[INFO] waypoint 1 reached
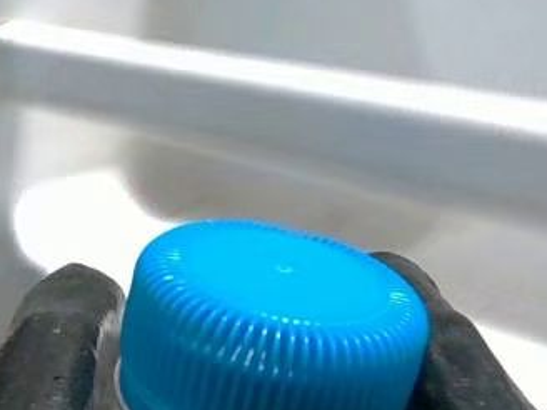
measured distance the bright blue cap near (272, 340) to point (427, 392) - 0.7 inches.
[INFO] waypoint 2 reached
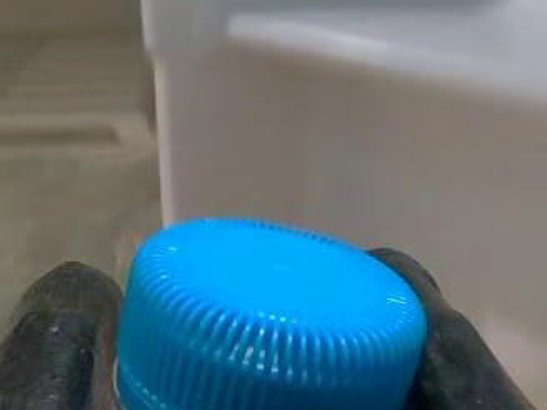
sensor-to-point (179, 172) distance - 11.7 inches.
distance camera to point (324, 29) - 9.8 inches.
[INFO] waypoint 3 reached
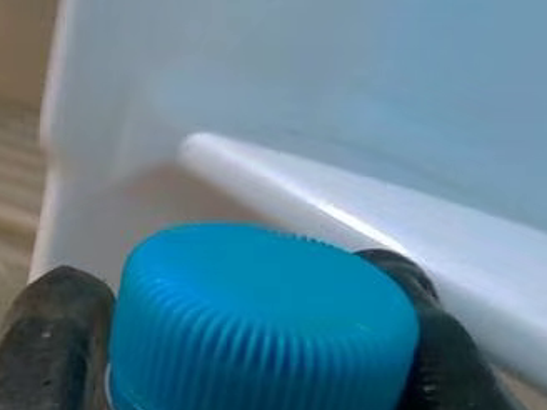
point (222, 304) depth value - 2.5 inches.
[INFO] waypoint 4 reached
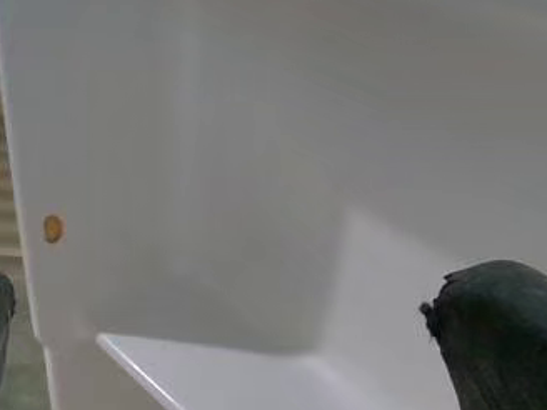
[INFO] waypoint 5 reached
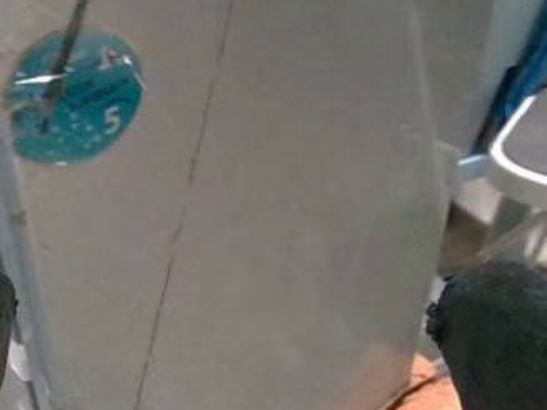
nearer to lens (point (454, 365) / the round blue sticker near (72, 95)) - Point (454, 365).
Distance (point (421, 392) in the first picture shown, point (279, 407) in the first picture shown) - 0.7 inches.
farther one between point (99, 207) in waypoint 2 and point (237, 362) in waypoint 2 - Point (99, 207) in waypoint 2.
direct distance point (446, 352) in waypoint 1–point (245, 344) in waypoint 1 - 1.0 inches.
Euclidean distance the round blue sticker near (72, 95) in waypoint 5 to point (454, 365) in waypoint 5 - 10.9 inches.
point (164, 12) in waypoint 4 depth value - 10.6 inches.
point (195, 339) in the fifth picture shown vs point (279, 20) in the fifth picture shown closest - Point (279, 20) in the fifth picture shown.
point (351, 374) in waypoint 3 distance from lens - 2.4 inches.
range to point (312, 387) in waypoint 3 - 2.3 inches.
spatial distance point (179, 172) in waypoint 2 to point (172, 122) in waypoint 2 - 0.9 inches.
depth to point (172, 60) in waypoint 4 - 11.2 inches.
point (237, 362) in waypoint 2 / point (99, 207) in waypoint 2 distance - 20.6 inches.
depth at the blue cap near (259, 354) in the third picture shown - 2.3 inches.
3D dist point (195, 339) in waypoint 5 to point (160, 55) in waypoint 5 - 8.9 inches.
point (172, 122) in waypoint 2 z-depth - 11.3 inches.
